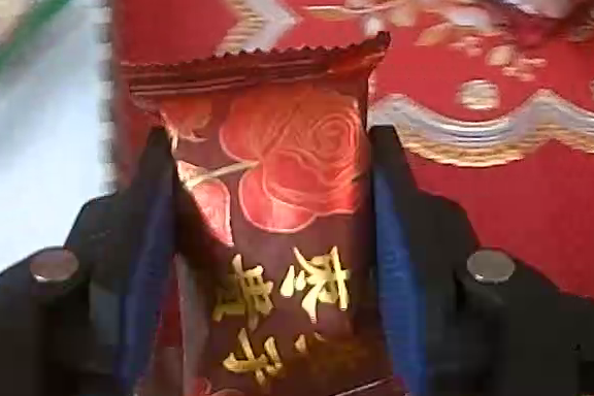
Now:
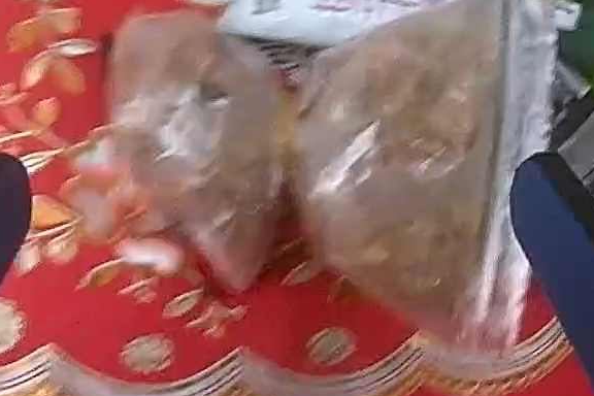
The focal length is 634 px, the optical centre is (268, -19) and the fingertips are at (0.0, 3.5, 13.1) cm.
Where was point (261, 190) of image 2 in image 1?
out of view
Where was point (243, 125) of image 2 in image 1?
out of view
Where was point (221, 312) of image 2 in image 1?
[527, 62]
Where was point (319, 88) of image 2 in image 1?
out of view
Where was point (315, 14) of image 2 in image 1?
out of view
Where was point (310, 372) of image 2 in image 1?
out of view
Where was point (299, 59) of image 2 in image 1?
out of view
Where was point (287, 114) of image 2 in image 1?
out of view
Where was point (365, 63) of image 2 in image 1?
out of view
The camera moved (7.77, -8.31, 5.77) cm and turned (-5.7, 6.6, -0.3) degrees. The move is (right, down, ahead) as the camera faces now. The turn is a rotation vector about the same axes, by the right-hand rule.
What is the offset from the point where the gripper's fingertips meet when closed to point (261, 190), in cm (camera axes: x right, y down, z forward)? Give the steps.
In image 1: out of view, so can't triangulate
Depth ≈ 13.8 cm
Right of the camera ≈ -0.2 cm
Down from the camera ≈ 4.7 cm
From the fingertips = (right, down, depth) − fingertips = (-0.2, 4.7, 13.8) − (0.0, 3.5, 13.1) = (-0.2, 1.2, 0.7) cm
If I closed now, would that point be between the fingertips? maybe
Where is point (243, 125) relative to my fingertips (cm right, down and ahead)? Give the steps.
In image 1: out of view, so can't triangulate
Depth ≈ 14.3 cm
Right of the camera = (x − centre x) × depth / focal length = (243 − 268) × 14.3 / 634 = -0.6 cm
Down from the camera = (y − centre y) × depth / focal length = (125 − (-19)) × 14.3 / 634 = 3.2 cm
From the fingertips = (right, down, depth) − fingertips = (-0.6, 3.2, 14.3) − (0.0, 3.5, 13.1) = (-0.6, -0.3, 1.2) cm
If I closed now, would that point be between the fingertips? maybe
